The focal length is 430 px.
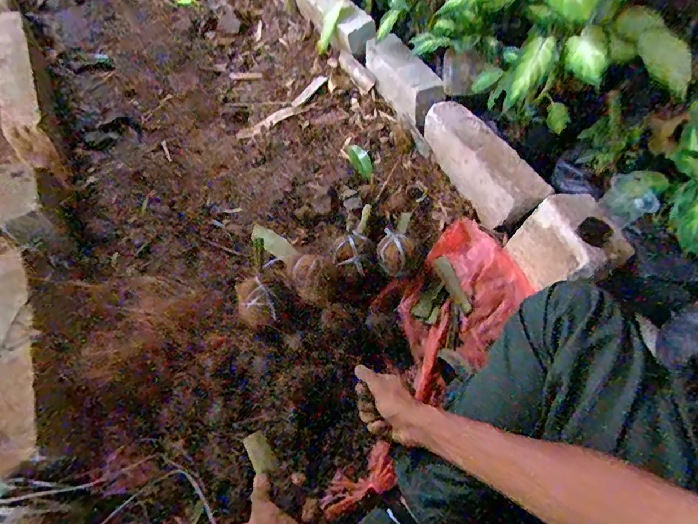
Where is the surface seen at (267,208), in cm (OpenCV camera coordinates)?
(-18.0, -11.8, 96.0)

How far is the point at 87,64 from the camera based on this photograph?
1.319 metres

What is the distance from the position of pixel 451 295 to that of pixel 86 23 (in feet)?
4.920

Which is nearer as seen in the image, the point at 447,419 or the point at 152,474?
the point at 447,419

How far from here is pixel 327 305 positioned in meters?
0.755

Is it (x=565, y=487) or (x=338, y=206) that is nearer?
(x=565, y=487)

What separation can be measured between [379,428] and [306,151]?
69.5 centimetres

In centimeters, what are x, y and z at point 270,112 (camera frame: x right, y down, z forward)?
(-21.1, -40.1, 116.2)

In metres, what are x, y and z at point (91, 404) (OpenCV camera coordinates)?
(-0.379, 0.209, 0.638)

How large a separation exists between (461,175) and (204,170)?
0.603 m

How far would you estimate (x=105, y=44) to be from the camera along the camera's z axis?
4.489ft

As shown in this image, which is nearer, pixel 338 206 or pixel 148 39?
pixel 338 206

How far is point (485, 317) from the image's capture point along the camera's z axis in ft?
2.568

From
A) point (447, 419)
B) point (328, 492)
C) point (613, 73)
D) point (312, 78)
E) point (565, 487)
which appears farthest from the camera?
point (312, 78)

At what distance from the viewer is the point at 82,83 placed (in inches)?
49.89

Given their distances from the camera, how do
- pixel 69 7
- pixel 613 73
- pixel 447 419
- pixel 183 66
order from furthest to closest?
pixel 69 7, pixel 183 66, pixel 613 73, pixel 447 419

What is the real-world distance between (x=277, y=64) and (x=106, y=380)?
3.321 feet

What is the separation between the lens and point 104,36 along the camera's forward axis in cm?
139.1

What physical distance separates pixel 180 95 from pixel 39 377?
2.925 ft

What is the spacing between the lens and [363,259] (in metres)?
0.796

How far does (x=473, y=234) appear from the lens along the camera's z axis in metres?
0.862

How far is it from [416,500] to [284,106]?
983mm

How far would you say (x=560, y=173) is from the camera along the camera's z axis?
2.632ft
